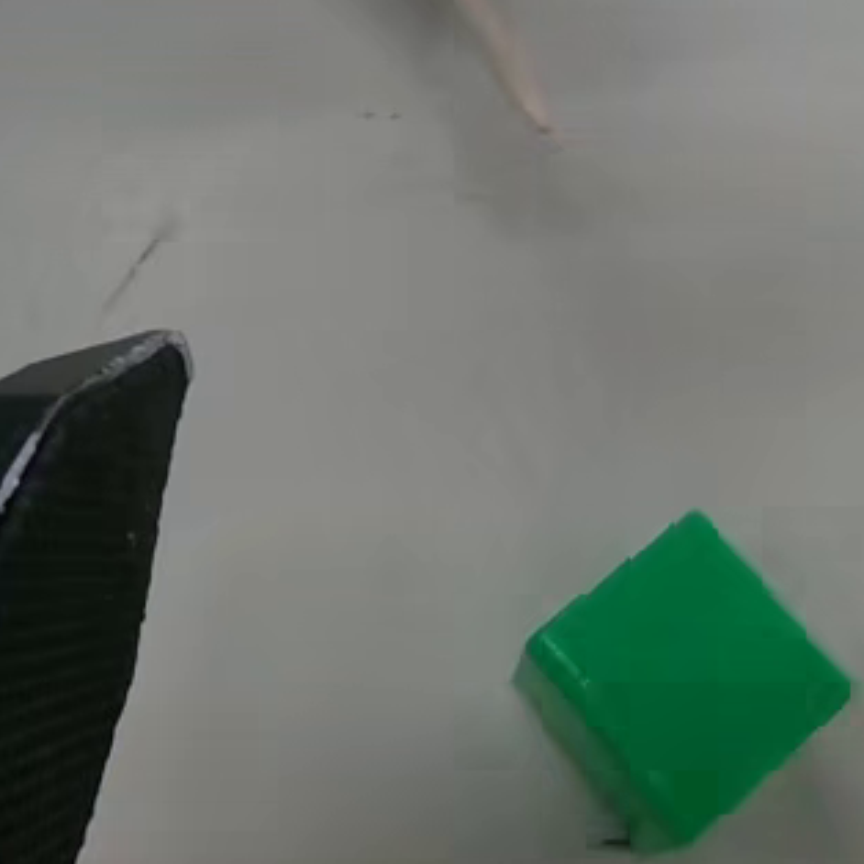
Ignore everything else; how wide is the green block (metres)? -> about 0.031 m
